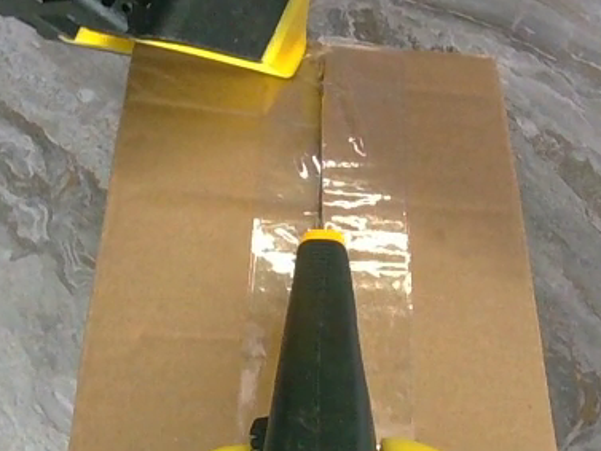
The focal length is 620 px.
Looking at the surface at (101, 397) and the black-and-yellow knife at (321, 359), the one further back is the surface at (101, 397).
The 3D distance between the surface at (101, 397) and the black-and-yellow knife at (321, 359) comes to 9.9 cm.
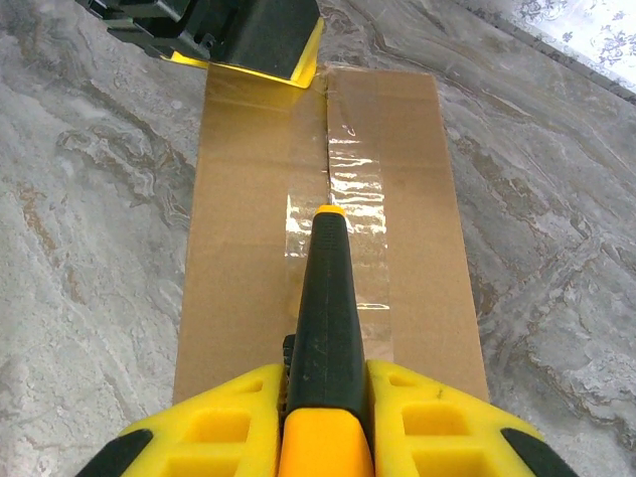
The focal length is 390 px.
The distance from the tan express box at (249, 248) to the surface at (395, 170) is 8.3 cm.
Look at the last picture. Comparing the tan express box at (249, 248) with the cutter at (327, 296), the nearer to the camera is the cutter.
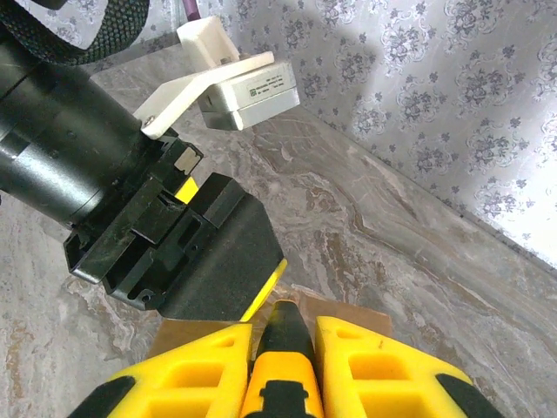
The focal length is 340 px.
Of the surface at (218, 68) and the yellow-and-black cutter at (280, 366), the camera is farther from the surface at (218, 68).
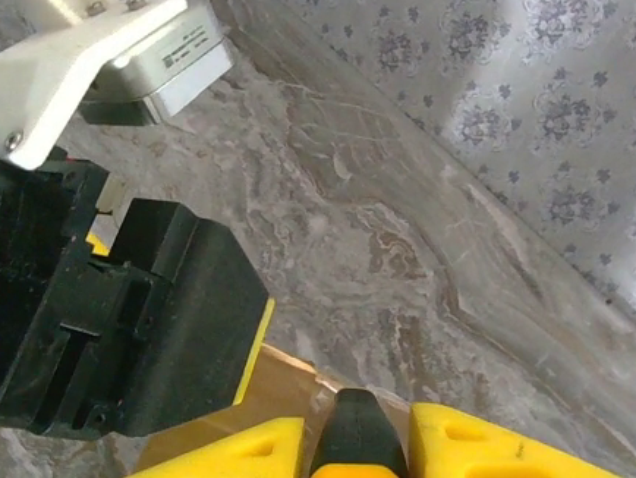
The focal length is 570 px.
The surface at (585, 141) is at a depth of 48.7 cm.
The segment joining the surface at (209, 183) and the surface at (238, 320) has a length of 30.0 cm.
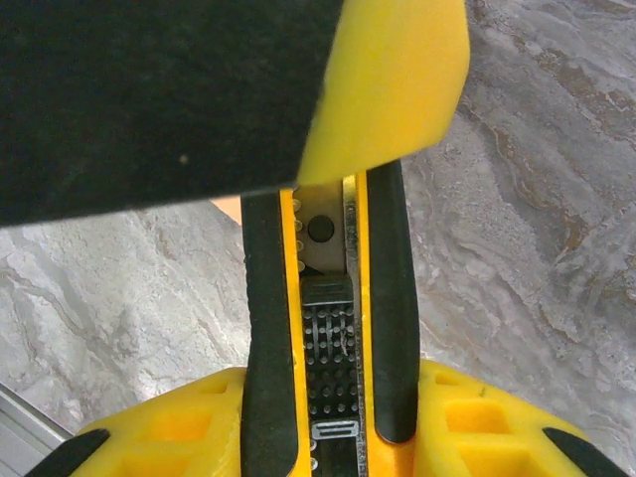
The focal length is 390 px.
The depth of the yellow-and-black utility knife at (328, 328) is 7.7 cm.
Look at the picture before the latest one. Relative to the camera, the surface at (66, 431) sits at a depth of 13.8 cm.
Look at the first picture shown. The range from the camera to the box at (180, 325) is 17.3 cm.
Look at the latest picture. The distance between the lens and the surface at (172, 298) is 34.2 cm.
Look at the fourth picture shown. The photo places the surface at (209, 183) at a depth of 45.9 cm.
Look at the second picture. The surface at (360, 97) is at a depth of 21.5 cm.
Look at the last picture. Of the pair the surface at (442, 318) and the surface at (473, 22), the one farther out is the surface at (473, 22).
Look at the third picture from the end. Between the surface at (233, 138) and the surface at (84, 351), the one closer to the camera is the surface at (84, 351).
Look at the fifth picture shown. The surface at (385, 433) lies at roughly 7.3 cm from the camera.
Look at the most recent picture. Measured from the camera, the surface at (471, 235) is 33.5 cm away.
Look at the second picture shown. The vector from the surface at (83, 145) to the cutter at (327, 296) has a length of 35.9 cm.
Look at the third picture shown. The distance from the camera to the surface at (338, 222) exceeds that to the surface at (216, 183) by 31.8 cm.
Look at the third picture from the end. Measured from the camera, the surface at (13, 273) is 34.9 cm away.
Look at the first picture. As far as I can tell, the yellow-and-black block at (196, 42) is 17.3 cm from the camera.
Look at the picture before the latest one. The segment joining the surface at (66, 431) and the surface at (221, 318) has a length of 4.8 cm.
